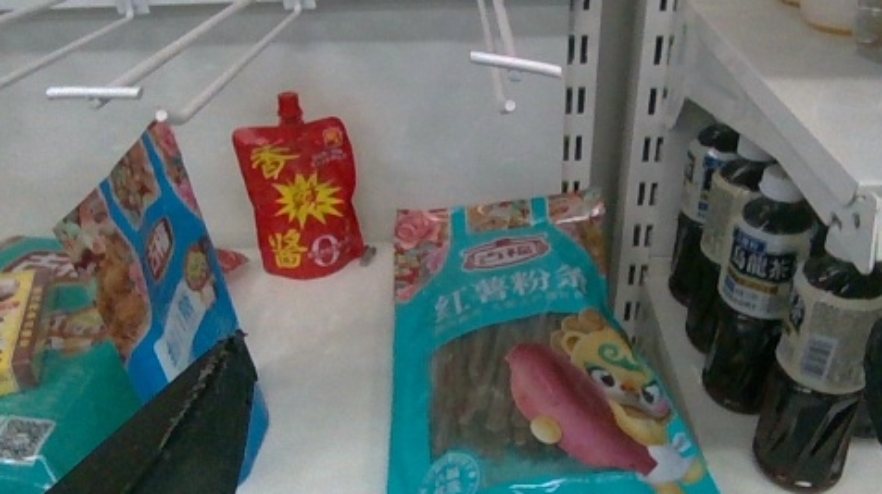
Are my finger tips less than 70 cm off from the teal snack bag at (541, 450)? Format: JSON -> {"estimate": true}
